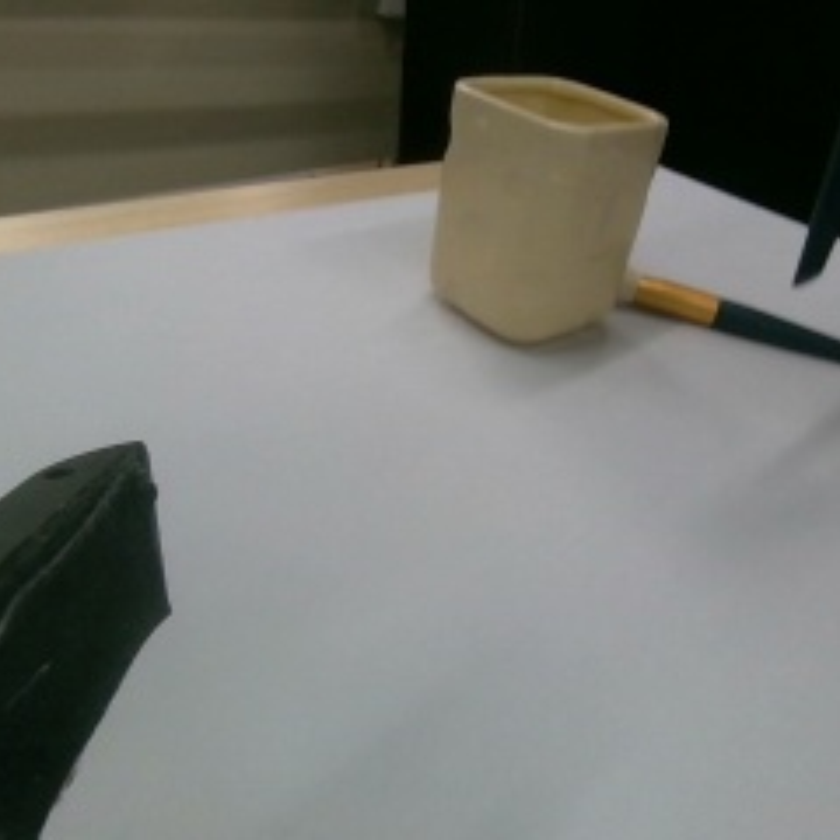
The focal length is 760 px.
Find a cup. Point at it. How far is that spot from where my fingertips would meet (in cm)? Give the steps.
Where the fingertips would meet: at (506, 471), depth ~ 11.4 cm
Cup: at (558, 145), depth ~ 31.8 cm
Forward = object depth - fingertip depth = 31.8 - 11.4 = 20.4 cm
Right of the fingertips ~ 3.9 cm
Down from the fingertips ~ -12.3 cm
Total distance = sqrt(forward**2 + right**2 + down**2) = sqrt(20.4**2 + 3.9**2 + (-12.3)**2) = 24.1 cm
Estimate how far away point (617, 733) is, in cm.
20.8
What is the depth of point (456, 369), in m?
0.354
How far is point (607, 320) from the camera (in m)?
0.417
